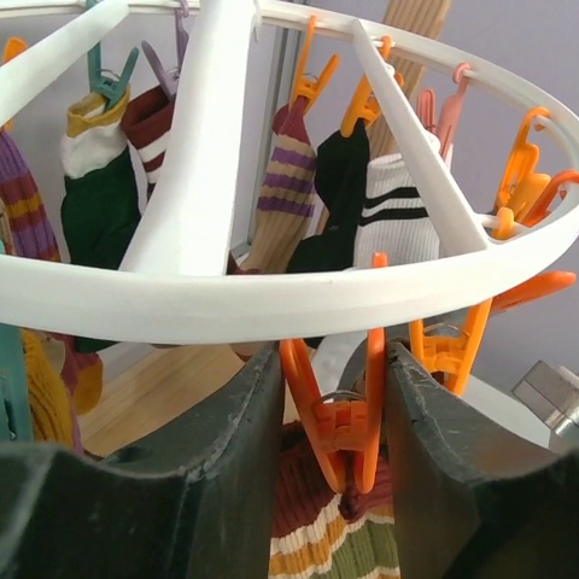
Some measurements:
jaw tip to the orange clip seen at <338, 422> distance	2 cm
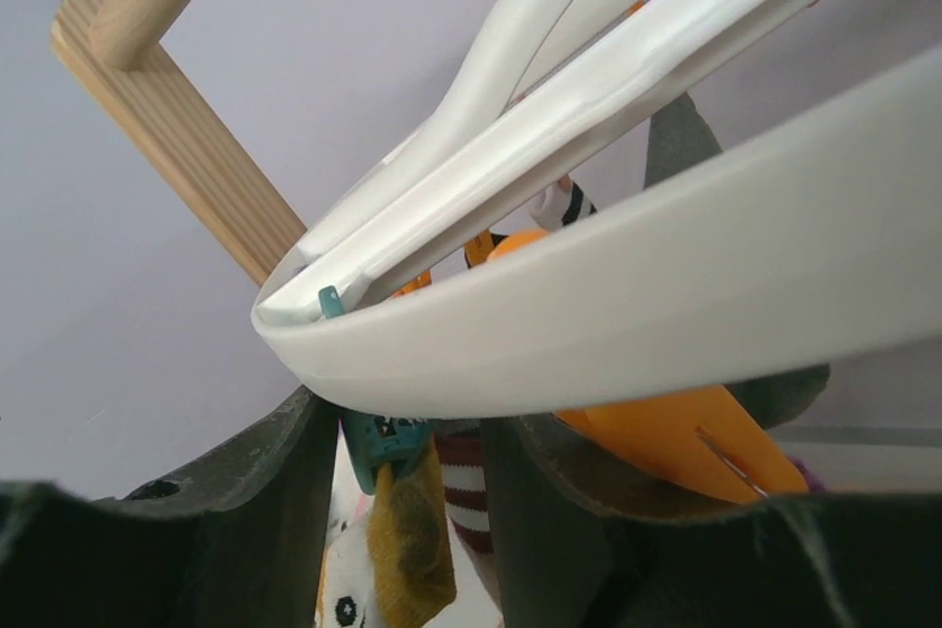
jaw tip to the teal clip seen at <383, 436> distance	2 cm
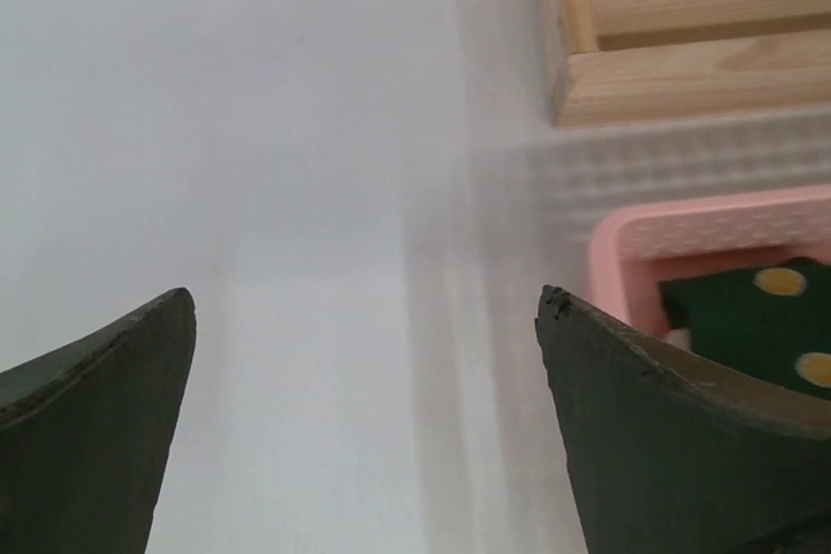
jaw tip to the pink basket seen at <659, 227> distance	15 cm
